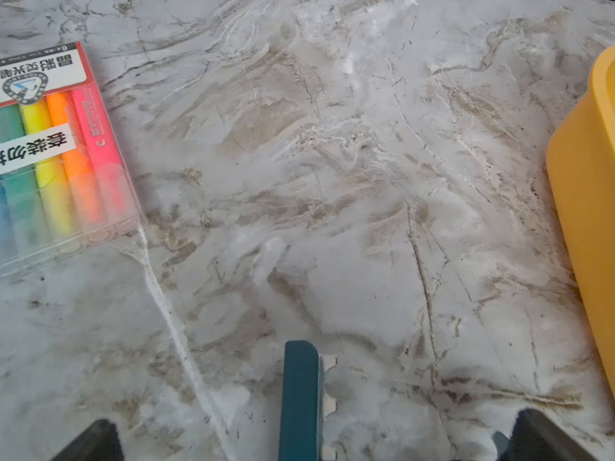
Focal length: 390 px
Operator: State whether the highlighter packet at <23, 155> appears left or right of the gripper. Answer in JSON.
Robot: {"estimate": "left"}
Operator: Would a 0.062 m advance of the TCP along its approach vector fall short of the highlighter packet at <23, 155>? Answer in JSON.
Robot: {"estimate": true}
